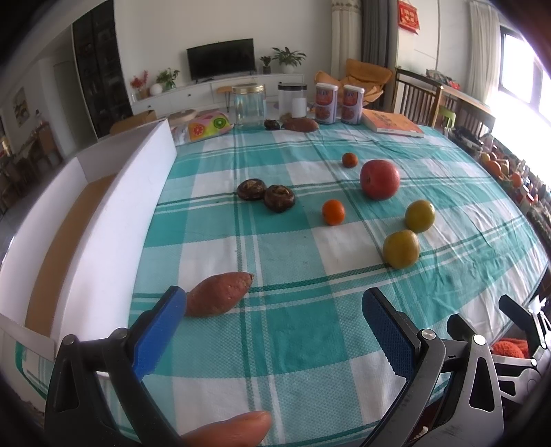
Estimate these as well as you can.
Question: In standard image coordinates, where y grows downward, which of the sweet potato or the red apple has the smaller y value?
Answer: the red apple

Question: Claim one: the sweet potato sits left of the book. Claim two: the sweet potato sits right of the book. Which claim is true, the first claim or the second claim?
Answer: the first claim

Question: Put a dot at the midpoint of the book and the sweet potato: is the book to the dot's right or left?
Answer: right

